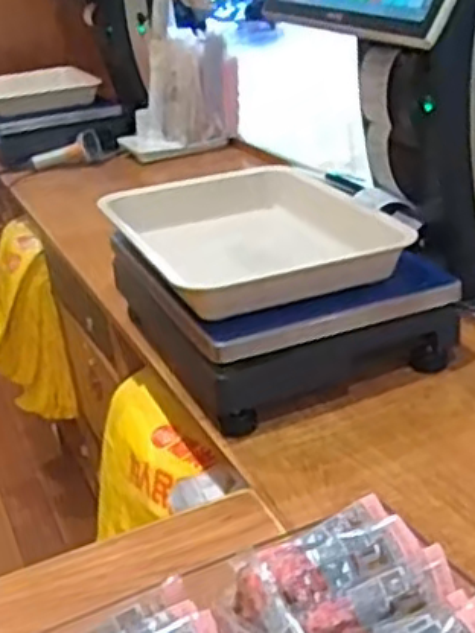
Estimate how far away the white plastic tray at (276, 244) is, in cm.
94.7
